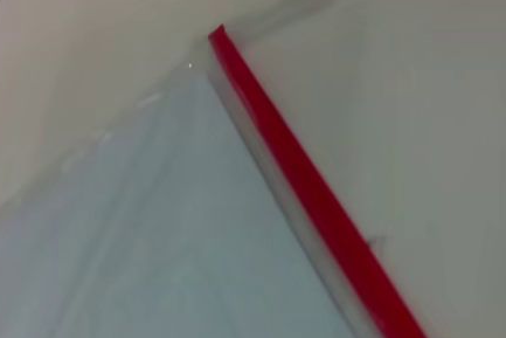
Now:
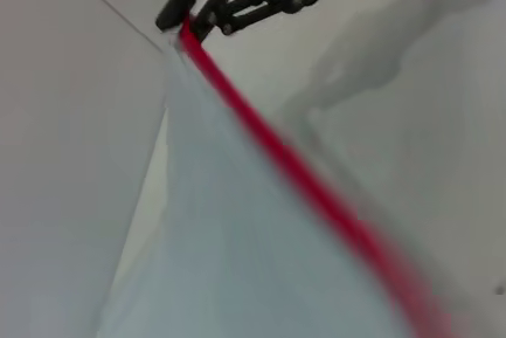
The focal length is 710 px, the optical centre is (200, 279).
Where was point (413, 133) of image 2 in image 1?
[292, 52]
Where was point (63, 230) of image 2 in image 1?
out of view
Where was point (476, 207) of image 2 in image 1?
[353, 148]
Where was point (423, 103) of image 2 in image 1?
[305, 19]
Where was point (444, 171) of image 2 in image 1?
[323, 101]
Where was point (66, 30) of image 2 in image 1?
out of view
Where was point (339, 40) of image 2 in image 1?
out of view
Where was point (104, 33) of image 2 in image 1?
out of view
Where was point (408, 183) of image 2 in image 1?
[283, 108]
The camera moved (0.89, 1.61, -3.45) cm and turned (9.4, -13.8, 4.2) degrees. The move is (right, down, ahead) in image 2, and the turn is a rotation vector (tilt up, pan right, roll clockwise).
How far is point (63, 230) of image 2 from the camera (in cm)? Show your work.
In image 1: out of view, so can't triangulate
Depth ≈ 50.6 cm
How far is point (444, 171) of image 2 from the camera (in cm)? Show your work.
In image 1: (323, 101)
Lens distortion: small
With the camera's turn undone = (323, 101) rotated by (-9.4, 13.8, -4.2) degrees = (494, 198)
Shift in x = 494 − 444 = 50 px
Pixels from centre = 494 − 200 = 294 px
Depth = (focal length × move right − pixels from centre × move ahead) / shift = (710 × 0.89 − 294 × (-3.45)) / 50 = (631.9 − (-1014.3)) / 50 = 1646.2 / 50 = 32.9 cm
